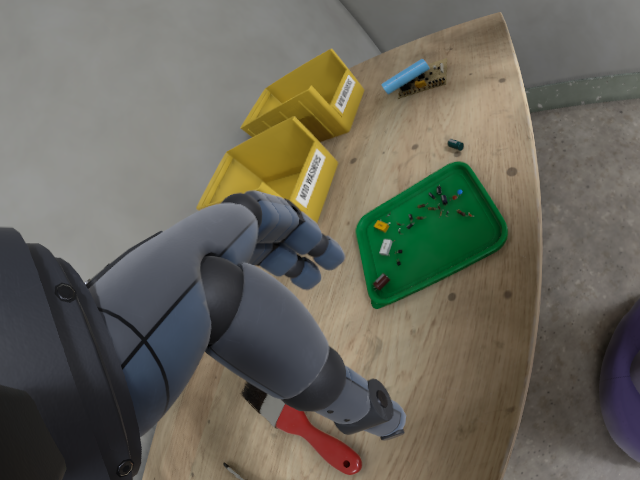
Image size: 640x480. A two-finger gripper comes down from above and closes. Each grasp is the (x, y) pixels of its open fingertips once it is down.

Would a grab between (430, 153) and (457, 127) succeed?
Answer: No

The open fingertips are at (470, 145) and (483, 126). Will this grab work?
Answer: No

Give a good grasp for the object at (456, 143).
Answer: [[450, 155], [462, 138]]

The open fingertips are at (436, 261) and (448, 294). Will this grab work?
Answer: Yes

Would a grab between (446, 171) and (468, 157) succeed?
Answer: No

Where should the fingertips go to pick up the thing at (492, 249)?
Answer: [[474, 202], [496, 190]]

